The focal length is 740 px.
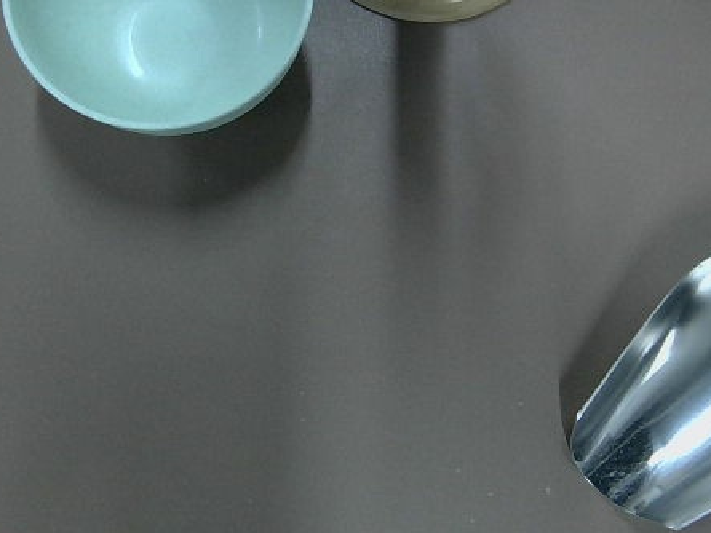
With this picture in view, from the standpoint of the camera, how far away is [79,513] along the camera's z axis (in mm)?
349

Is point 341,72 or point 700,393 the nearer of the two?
point 700,393

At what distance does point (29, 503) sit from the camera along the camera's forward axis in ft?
1.147

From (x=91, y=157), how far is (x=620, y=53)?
0.909ft

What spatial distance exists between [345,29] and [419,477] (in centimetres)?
22.8

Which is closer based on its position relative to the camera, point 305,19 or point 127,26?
point 305,19

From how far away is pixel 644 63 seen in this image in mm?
381

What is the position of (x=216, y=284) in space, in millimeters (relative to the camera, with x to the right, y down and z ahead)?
(-67, 9, 363)

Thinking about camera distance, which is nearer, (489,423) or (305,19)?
(305,19)

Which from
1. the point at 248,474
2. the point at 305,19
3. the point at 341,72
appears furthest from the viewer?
the point at 341,72

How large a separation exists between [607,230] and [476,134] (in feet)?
0.271

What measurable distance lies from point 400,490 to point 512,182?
0.528 feet

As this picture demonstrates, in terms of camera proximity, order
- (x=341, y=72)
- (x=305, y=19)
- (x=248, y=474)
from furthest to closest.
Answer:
(x=341, y=72)
(x=248, y=474)
(x=305, y=19)

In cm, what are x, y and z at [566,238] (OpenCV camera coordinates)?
(10.7, -1.4, 36.9)

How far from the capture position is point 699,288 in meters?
0.336

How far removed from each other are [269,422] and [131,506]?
0.073m

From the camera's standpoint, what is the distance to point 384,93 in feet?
1.236

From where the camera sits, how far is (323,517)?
0.351 meters

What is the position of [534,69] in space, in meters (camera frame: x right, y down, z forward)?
(0.094, -0.103, 0.380)

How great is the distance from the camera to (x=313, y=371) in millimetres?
359

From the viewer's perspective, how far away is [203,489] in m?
0.352

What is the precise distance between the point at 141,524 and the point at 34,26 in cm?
23.0

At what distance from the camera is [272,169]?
371 mm
